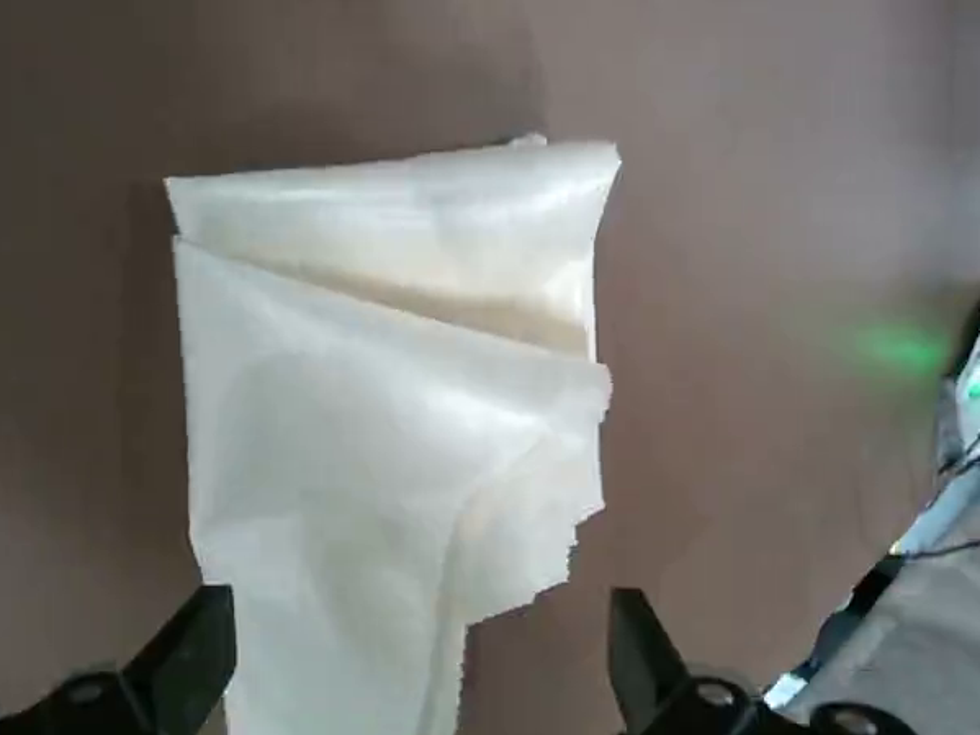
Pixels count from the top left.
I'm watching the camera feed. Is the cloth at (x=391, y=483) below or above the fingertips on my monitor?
The cloth at (x=391, y=483) appears above the fingertips in the photo.
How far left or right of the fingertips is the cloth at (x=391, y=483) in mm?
Looks like 19 mm to the left.
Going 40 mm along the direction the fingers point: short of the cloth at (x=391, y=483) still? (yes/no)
Yes.
